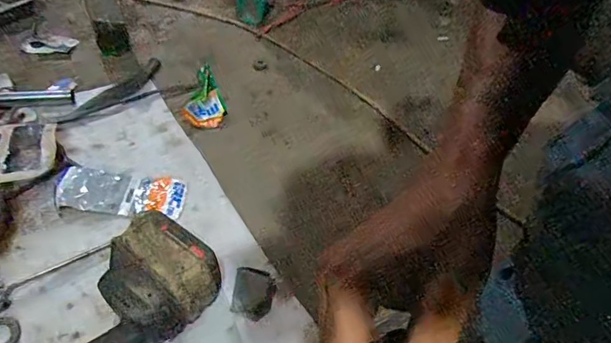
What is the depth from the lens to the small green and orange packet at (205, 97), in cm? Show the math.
Edge pixels: (204, 64), (204, 128)
Physical size across the line of sight ≈ 11.6 cm
Apparent size = 128 − 64 = 64 px
Focal length ≈ 440 px
Distance from the camera = focal length × physical size / apparent size = 440 × 11.6 / 64 = 79.8 cm
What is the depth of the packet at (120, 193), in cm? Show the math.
Edge pixels: (55, 186), (184, 203)
Physical size across the line of sight ≈ 18.6 cm
Apparent size = √((184 − 55)² + (203 − 186)²) = 130 px
Distance from the camera = focal length × physical size / apparent size = 440 × 18.6 / 130 = 63.0 cm
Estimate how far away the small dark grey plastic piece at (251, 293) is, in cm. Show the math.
Edge pixels: (260, 269), (247, 318)
Physical size across the line of sight ≈ 5.9 cm
Apparent size = √((260 − 247)² + (318 − 269)²) = 51 px
Distance from the camera = focal length × physical size / apparent size = 440 × 5.9 / 51 = 50.9 cm
